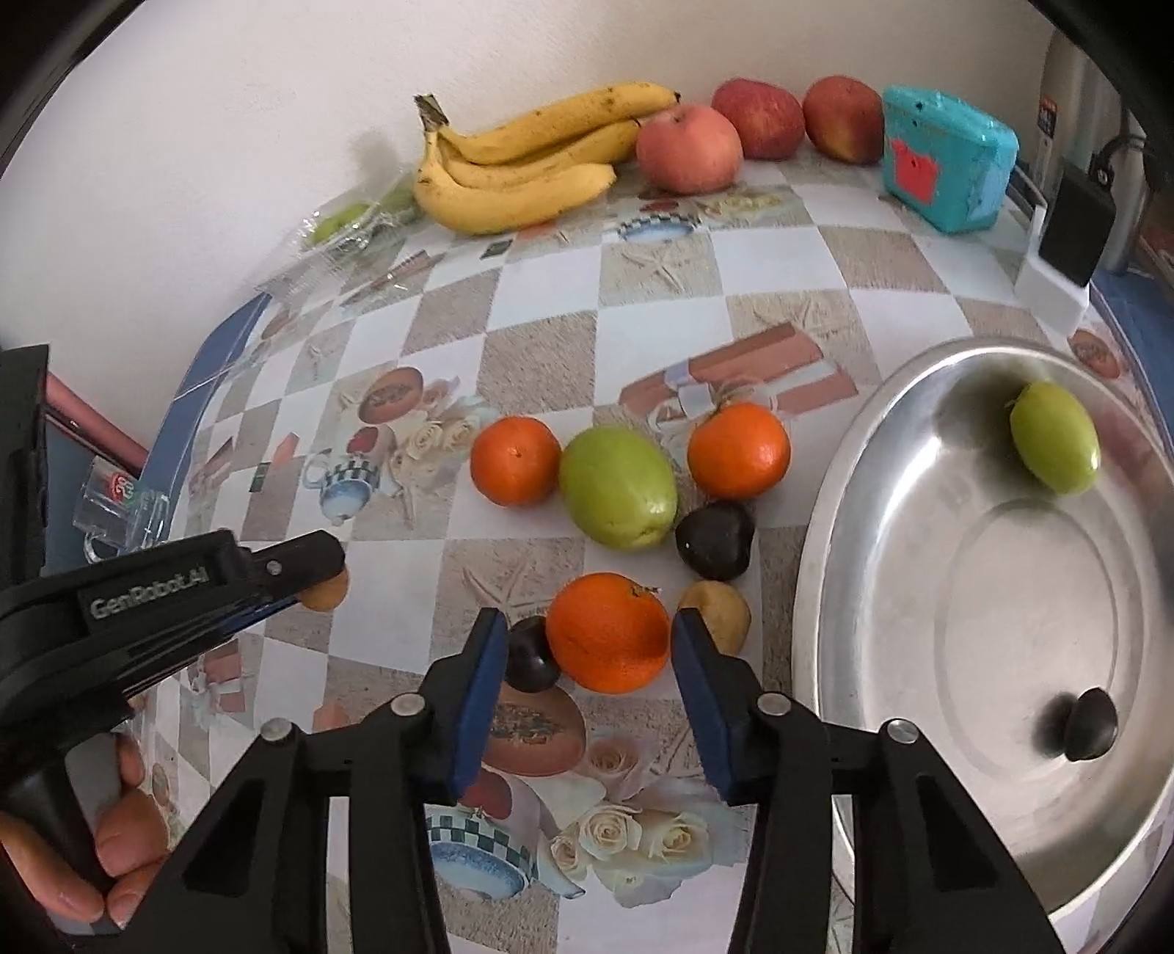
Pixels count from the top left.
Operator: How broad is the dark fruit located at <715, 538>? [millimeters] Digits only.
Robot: 26
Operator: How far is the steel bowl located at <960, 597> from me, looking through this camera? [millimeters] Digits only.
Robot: 119
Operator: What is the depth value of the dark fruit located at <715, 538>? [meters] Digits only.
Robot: 0.141
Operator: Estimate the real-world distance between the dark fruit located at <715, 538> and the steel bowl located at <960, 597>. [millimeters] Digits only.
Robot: 99
